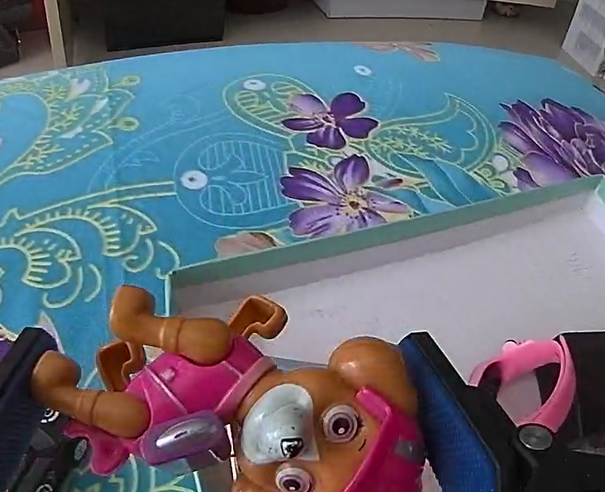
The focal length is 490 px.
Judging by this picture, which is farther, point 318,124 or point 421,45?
point 421,45

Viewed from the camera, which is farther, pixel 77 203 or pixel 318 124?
pixel 318 124

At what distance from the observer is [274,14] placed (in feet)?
4.506

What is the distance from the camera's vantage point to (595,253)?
28.6cm

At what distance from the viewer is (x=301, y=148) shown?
310 mm

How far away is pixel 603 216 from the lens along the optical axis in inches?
11.76

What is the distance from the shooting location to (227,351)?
0.098 metres

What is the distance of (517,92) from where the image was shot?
395 millimetres

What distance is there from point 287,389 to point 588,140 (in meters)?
0.390

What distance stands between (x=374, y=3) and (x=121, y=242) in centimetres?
142.6

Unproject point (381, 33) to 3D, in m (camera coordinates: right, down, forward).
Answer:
(0.264, -0.646, 1.405)

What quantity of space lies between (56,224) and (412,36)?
4.663 ft

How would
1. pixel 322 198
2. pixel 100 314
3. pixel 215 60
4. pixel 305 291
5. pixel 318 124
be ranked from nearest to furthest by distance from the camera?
pixel 100 314 → pixel 305 291 → pixel 322 198 → pixel 318 124 → pixel 215 60

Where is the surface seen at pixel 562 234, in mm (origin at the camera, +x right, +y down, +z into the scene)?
(173, -4, 293)

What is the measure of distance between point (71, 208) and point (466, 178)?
0.819 ft

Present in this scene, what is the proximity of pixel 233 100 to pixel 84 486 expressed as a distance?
0.261 m

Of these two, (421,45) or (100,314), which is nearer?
(100,314)

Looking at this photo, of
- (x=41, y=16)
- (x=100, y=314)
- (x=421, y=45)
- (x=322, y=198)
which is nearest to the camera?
(x=100, y=314)

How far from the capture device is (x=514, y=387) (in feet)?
0.723

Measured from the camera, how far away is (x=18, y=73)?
0.986 metres

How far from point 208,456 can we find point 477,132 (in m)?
0.323

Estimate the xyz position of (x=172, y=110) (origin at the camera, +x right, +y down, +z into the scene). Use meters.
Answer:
(-0.086, -0.091, 0.313)

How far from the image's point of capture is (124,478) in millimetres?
175
